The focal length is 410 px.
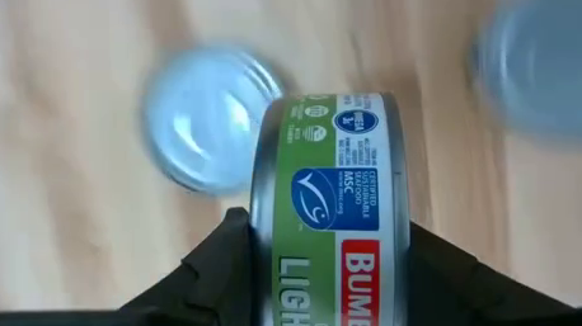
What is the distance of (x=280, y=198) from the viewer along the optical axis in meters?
0.09

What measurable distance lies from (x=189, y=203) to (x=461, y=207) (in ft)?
0.56

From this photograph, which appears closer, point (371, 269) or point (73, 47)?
point (371, 269)

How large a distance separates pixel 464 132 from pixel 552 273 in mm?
100

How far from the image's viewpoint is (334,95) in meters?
0.10

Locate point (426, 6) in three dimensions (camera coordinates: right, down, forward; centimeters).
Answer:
(7.5, -8.7, 23.0)

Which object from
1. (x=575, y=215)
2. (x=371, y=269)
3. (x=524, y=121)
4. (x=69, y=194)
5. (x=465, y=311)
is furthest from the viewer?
(x=69, y=194)

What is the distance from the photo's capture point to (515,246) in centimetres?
24.8

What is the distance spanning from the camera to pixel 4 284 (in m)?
0.30

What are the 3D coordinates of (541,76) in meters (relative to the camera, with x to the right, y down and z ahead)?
(0.119, -0.041, 0.199)

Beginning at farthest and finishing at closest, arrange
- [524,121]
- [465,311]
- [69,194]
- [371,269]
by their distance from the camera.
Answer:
[69,194]
[524,121]
[371,269]
[465,311]

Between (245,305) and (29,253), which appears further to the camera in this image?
(29,253)

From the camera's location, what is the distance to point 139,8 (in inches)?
9.88

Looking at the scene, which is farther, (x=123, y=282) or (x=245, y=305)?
(x=123, y=282)

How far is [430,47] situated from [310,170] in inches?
6.89

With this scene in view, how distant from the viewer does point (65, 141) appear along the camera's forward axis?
0.902ft

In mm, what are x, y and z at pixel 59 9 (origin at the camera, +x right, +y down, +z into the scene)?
(-150, -99, 258)

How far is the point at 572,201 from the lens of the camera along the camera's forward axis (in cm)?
23.8

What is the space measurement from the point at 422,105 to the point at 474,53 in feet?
0.13

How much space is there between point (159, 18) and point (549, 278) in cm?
28.3

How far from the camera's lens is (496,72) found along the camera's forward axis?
201 millimetres

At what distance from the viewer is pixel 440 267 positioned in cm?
7.3

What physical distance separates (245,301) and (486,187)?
0.672 feet
